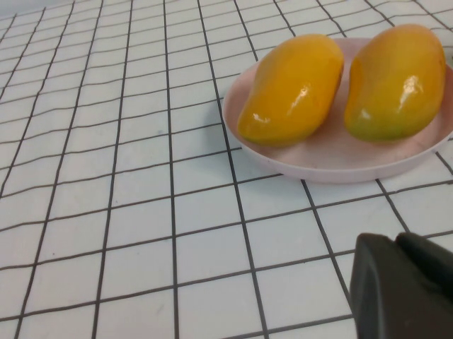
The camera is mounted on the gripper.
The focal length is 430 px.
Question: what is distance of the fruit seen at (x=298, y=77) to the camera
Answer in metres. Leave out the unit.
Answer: 0.304

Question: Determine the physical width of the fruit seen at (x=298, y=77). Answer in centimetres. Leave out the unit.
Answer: 6.0

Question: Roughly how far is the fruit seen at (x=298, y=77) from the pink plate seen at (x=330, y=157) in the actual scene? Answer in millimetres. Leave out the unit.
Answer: 63

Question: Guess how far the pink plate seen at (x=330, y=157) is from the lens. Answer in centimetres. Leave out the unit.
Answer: 31.6

